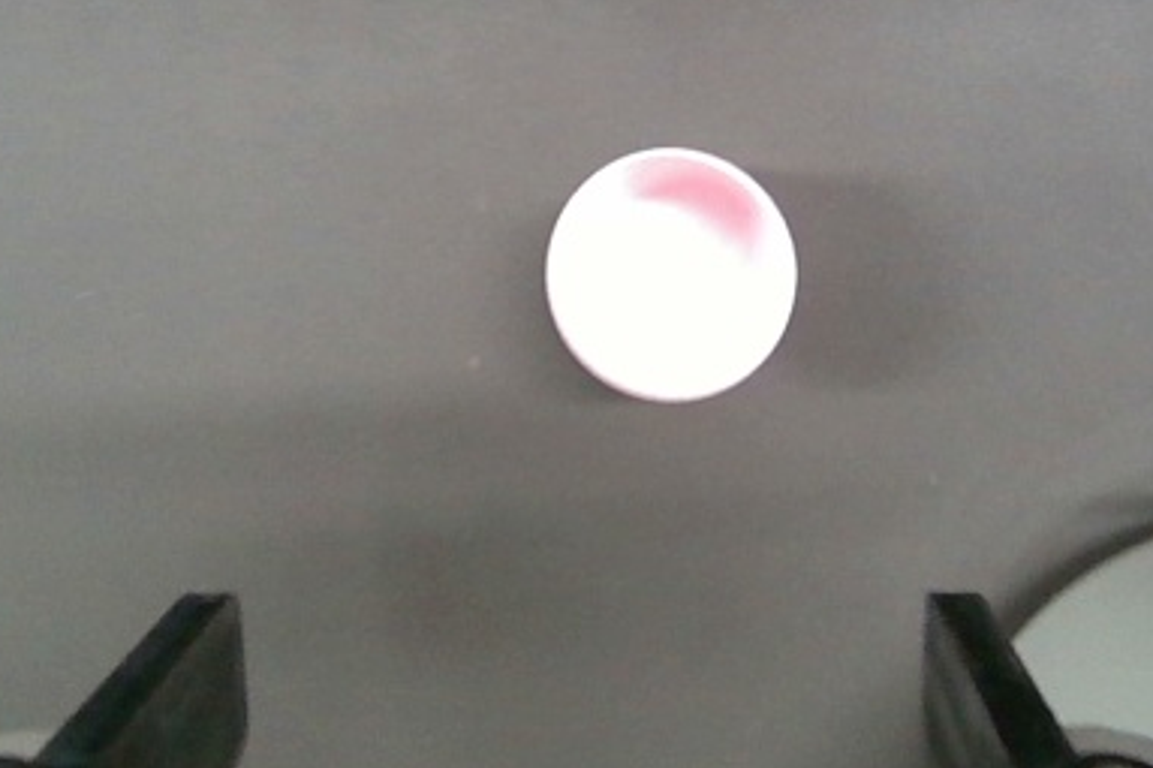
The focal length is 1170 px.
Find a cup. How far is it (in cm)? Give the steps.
Location: (672, 275)
Edges: (546, 275), (799, 275)
Size in pixels = 799 - 546 = 253 px
Real size ≈ 8.5 cm
Distance = focal length · real size / size in pixels = 1170 · 8.5 / 253 = 39.3 cm
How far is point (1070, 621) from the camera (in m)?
0.39
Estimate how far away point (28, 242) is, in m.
0.46
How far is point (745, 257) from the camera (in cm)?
40.2
